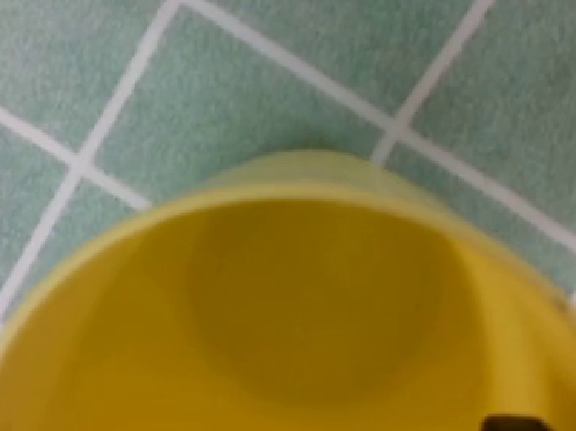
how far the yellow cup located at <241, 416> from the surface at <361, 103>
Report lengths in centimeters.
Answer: About 6.8 cm apart.
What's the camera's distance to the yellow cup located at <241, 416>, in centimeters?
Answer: That's 18.8 cm.
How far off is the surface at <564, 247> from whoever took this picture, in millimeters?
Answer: About 195 mm.
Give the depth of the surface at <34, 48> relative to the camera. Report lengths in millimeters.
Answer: Close to 185 mm.
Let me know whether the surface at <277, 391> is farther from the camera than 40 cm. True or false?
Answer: False
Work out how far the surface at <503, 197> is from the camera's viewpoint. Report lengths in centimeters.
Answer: Somewhere near 19.3 cm.
